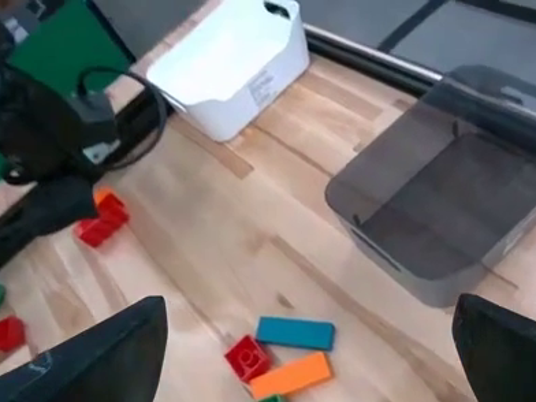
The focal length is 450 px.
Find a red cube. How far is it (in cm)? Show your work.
Location: (248, 357)
Opposite edges: (235, 343), (260, 374)
Apparent span = √((260 − 235)² + (374 − 343)²) = 40 px
Actual span ≈ 3.8 cm
Distance from the camera = focal length × actual span ÷ apparent span = 450 × 3.8 ÷ 40 = 42.8 cm
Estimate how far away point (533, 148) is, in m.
0.42
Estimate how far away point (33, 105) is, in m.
0.34
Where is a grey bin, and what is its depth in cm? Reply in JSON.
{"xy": [461, 177], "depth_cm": 44.6}
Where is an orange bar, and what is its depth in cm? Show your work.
Location: (305, 371)
Opposite edges: (251, 394), (327, 363)
Apparent span = √((327 − 251)² + (394 − 363)²) = 82 px
Actual span ≈ 7.4 cm
Distance from the camera = focal length × actual span ÷ apparent span = 450 × 7.4 ÷ 82 = 40.6 cm
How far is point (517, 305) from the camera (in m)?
0.37
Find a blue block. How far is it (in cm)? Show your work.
Location: (302, 334)
Opposite edges: (258, 329), (332, 337)
Apparent span = √((332 − 258)² + (337 − 329)²) = 74 px
Actual span ≈ 7.3 cm
Distance from the camera = focal length × actual span ÷ apparent span = 450 × 7.3 ÷ 74 = 44.4 cm
